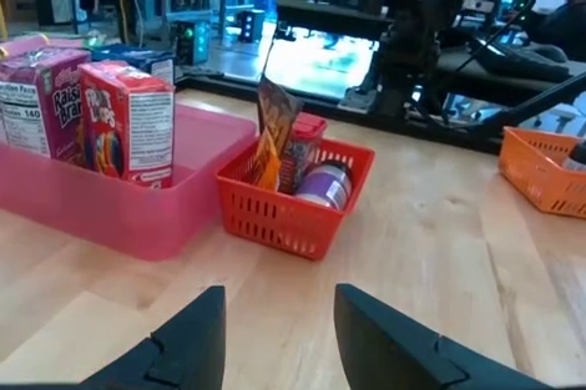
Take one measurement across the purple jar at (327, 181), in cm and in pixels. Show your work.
True size ~ 4.2 cm
Opposite edges: (306, 175), (351, 189)
Size in the image = sqrt((351 - 306)**2 + (189 - 175)**2) = 47 px
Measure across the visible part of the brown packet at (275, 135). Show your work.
True size ~ 7.7 cm
Opposite edges: (270, 190), (281, 87)
Size in the image = sqrt((281 - 270)**2 + (190 - 87)**2) = 104 px
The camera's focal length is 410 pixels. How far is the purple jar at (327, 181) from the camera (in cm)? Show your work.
Depth = focal length * true size / size in the image = 410 * 4.2 / 47 = 36.6 cm
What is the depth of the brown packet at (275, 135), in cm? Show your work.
Depth = focal length * true size / size in the image = 410 * 7.7 / 104 = 30.4 cm
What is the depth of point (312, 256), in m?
0.332
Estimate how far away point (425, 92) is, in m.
0.659
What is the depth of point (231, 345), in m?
0.256
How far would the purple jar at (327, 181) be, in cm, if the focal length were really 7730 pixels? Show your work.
Depth = focal length * true size / size in the image = 7730 * 4.2 / 47 = 690.8 cm
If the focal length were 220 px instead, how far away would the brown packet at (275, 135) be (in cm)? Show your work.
Depth = focal length * true size / size in the image = 220 * 7.7 / 104 = 16.3 cm
